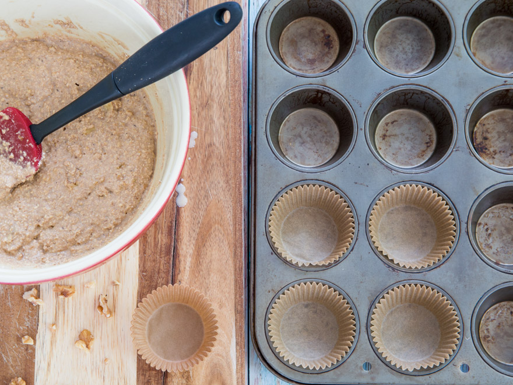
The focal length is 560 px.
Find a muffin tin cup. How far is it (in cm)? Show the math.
Position in the image: (325, 299)
Edges: (276, 293), (354, 347)
Apparent size = sqrt((354 - 276)^2 + (347 - 293)^2) = 95 px
True size ≈ 7.2 cm
Distance = focal length * true size / apparent size = 560 * 7.2 / 95 = 42.4 cm
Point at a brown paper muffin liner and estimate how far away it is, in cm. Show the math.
Position in the image: (416, 340)
Edges: (373, 311), (457, 341)
Apparent size = sqrt((457 - 373)^2 + (341 - 311)^2) = 89 px
True size ≈ 6.9 cm
Distance = focal length * true size / apparent size = 560 * 6.9 / 89 = 43.4 cm
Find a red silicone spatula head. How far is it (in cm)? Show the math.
Position in the image: (17, 137)
Edges: (1, 111), (37, 170)
Apparent size = sqrt((37 - 1)^2 + (170 - 111)^2) = 69 px
True size ≈ 4.7 cm
Distance = focal length * true size / apparent size = 560 * 4.7 / 69 = 38.1 cm
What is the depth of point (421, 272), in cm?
42.2
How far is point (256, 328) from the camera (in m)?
0.412
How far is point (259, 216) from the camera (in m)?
0.418
